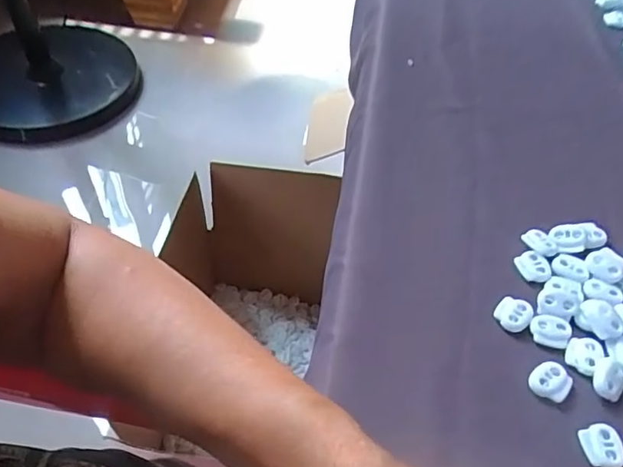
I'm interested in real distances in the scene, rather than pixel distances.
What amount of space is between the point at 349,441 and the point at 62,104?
4.095 ft

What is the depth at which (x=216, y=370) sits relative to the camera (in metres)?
0.234

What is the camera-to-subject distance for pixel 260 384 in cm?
22.7

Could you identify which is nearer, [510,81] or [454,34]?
[510,81]

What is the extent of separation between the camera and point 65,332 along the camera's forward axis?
26.2cm

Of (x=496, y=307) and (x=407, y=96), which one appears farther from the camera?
(x=407, y=96)

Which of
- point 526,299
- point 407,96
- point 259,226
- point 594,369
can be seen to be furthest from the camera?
point 259,226

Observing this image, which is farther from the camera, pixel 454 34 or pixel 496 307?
pixel 454 34

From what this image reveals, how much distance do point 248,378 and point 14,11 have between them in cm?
123.7

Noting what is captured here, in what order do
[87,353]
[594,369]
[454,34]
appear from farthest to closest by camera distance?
[454,34], [594,369], [87,353]

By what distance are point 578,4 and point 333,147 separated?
0.418 metres

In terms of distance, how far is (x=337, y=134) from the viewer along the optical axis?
917 millimetres

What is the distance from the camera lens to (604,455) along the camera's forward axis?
0.863ft

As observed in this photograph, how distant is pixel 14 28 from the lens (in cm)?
123.7

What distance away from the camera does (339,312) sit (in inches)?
12.54

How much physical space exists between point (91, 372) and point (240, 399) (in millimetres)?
89

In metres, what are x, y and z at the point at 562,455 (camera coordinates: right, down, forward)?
(0.124, 0.110, 0.266)

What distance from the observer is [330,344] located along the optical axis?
1.005ft

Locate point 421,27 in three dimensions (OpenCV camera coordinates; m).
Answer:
(0.102, -0.192, 0.531)

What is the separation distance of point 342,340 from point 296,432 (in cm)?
10.4

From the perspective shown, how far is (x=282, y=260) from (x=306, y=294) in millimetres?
94

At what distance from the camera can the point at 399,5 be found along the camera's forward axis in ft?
1.838

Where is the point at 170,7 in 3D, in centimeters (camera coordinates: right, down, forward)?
(-38.0, -60.1, 149.5)
